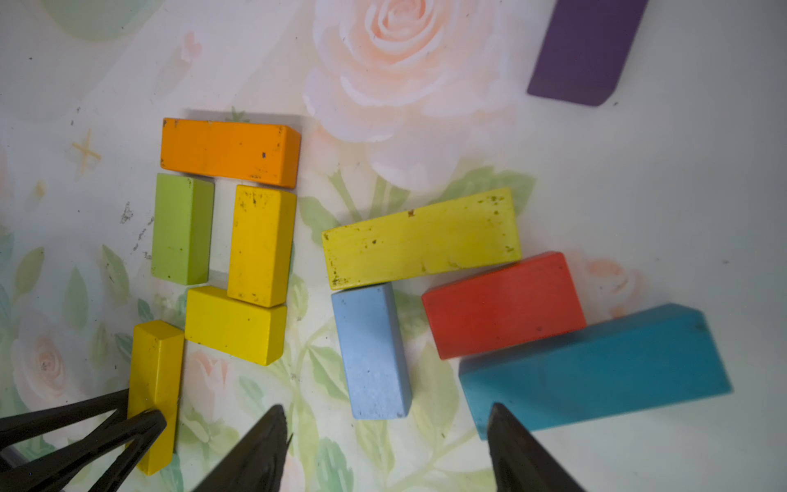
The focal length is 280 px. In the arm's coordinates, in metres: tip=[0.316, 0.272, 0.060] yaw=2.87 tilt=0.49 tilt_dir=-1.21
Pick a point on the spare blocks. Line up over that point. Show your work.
Spare blocks: at (501, 304)
Spot straight below the gripper: (417, 352)
Gap right in the picture ≈ 0.038 m
Gap up in the picture ≈ 0.030 m
Picture right, in the arm's axes = (cos(yaw), sin(yaw)) = (cos(2.87), sin(2.87)) = (-0.963, 0.268)
Picture up, in the arm's axes = (-sin(yaw), cos(yaw)) = (-0.268, -0.963)
Move = gap right × picture right + gap up × picture up = 0.038 × (-0.963, 0.268) + 0.030 × (-0.268, -0.963) = (-0.045, -0.019) m
Goal = tip + move = (0.316, 0.272) + (-0.045, -0.019) = (0.271, 0.253) m
Length of the move = √((-0.045)² + (-0.019)²) = 0.049 m
Already lined up (within 0.02 m)? 0.049 ≥ 0.02, so no
